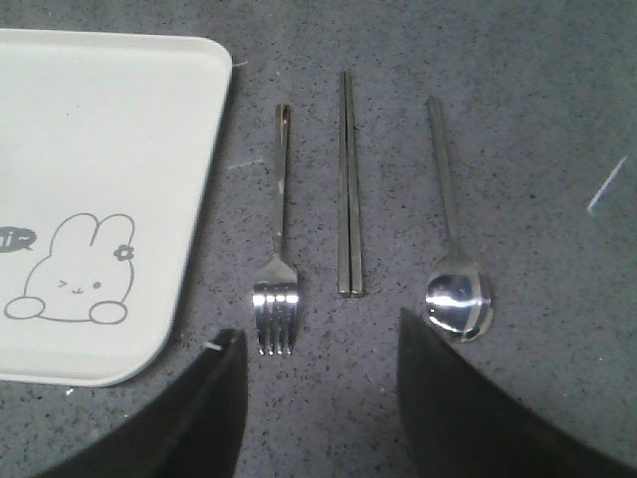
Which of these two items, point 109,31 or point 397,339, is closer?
point 397,339

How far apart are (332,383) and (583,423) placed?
0.122 m

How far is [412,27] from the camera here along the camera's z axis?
0.407 meters

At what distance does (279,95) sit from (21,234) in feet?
0.636

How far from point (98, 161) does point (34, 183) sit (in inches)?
1.61

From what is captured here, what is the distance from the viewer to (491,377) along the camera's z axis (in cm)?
25.1

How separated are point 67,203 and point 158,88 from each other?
112mm

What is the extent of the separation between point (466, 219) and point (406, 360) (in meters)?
0.214

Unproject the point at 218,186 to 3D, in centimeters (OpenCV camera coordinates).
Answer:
(-6.3, -2.6, 31.9)

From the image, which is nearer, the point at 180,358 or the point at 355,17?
the point at 180,358

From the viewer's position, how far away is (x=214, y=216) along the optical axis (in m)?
0.306

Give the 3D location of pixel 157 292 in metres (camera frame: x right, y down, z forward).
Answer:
(-0.088, 0.036, 0.276)

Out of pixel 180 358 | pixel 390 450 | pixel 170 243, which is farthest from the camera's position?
pixel 170 243

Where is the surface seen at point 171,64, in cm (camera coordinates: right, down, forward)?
(-11.1, -12.6, 37.9)

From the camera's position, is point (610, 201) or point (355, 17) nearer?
point (610, 201)

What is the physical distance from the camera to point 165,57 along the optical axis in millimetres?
383

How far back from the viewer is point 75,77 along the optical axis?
372 mm

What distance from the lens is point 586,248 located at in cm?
29.2

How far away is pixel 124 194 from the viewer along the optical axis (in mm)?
313

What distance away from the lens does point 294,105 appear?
35.9cm

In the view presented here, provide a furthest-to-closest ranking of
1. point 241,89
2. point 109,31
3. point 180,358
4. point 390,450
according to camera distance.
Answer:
point 109,31 → point 241,89 → point 180,358 → point 390,450

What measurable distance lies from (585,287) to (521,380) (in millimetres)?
71

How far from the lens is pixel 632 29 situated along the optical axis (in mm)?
404
